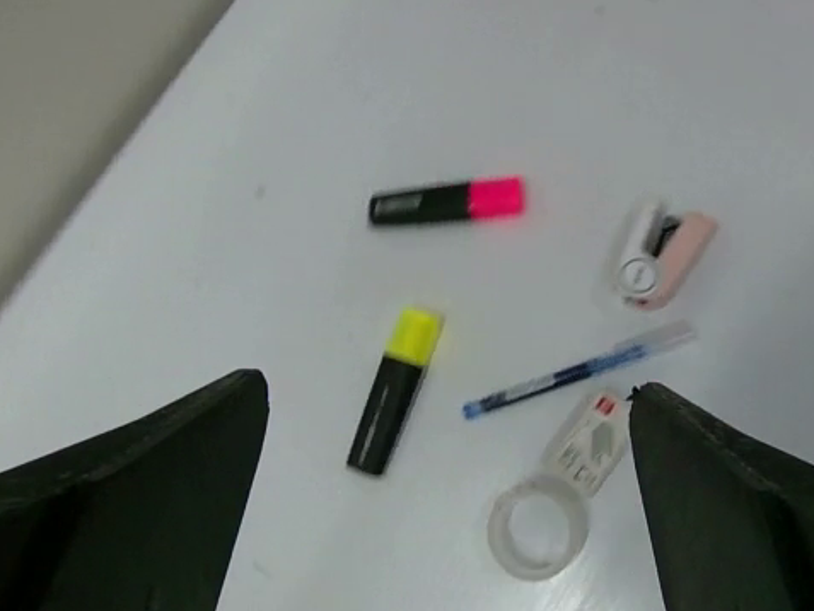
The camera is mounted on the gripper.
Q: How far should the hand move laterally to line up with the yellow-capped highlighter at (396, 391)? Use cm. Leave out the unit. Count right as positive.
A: -4.0
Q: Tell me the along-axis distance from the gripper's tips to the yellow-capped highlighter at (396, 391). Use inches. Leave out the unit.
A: 5.6
